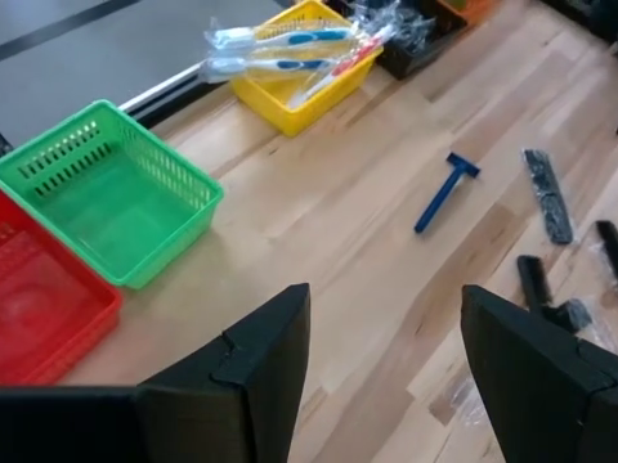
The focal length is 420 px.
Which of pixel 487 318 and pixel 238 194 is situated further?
pixel 238 194

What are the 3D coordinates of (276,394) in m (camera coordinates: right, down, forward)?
(-0.006, 0.029, 0.076)

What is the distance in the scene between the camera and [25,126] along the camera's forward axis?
4.770 feet

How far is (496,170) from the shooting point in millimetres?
469

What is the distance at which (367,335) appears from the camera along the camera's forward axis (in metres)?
0.368

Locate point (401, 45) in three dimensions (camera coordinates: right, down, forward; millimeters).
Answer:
(113, -227, 500)

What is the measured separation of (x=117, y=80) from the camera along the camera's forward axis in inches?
62.29

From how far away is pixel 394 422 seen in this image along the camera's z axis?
13.22 inches

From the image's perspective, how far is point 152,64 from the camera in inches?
64.29

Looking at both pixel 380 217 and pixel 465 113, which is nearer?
pixel 380 217

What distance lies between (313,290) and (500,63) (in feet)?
1.397

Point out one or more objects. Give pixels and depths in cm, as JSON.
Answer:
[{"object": "red bin", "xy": [1, 290], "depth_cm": 36.3}, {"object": "yellow bin", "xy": [298, 95], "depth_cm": 46.3}]

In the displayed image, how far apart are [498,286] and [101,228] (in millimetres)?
380

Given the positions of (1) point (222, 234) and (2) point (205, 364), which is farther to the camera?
(1) point (222, 234)

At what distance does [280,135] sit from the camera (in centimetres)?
46.3

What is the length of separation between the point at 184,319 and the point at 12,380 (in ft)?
0.415

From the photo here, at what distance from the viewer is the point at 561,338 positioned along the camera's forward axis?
0.070 metres

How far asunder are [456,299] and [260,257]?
0.191 metres
